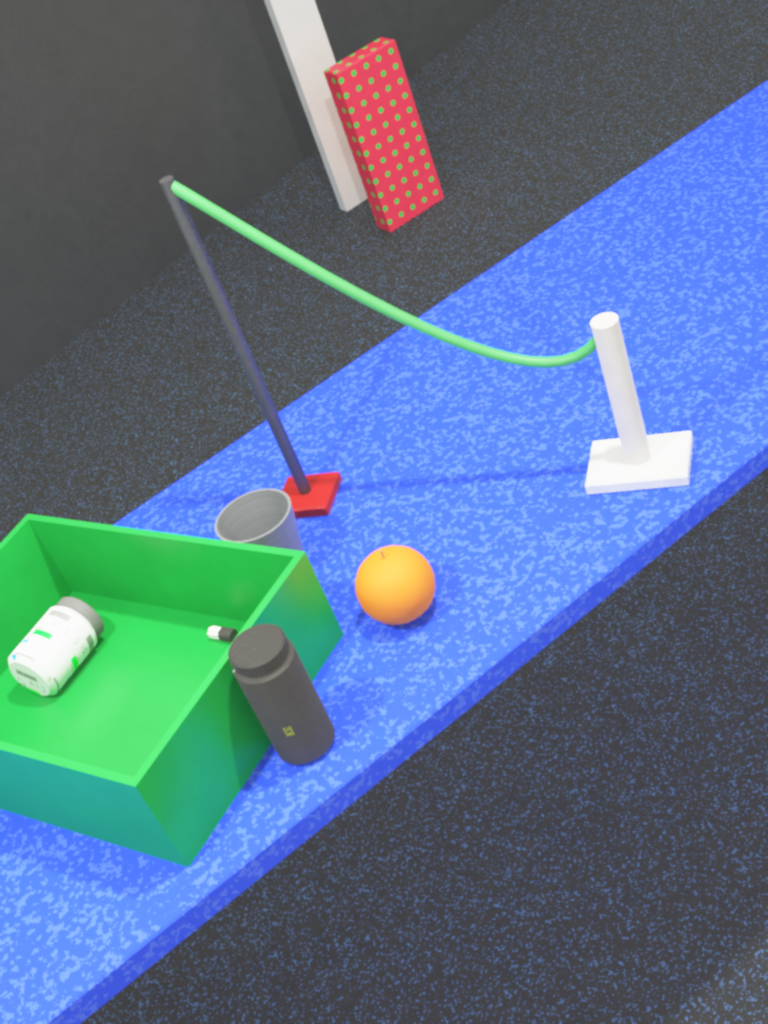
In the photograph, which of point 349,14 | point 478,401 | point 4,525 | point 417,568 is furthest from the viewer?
point 349,14

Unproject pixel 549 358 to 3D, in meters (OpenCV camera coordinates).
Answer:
(0.172, -0.160, 1.407)

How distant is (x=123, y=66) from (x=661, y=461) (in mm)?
3106

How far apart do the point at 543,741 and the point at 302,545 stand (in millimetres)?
1016

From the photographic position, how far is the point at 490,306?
1.836 m

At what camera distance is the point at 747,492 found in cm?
269.7

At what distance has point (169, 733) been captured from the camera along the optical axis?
1.210 m

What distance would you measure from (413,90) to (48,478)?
7.053 feet

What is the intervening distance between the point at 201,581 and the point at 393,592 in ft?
0.776

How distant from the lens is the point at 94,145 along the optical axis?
4.055 m

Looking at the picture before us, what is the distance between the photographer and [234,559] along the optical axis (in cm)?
140.7

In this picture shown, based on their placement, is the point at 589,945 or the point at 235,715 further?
the point at 589,945

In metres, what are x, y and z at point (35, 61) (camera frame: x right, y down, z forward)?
(-0.993, -1.284, 3.852)

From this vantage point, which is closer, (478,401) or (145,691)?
(145,691)

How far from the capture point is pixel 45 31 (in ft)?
12.641

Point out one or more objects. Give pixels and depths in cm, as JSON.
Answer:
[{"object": "jar", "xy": [56, 646], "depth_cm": 146.6}]

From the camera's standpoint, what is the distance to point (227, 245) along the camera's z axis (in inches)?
170.70

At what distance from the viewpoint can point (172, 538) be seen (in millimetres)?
1439
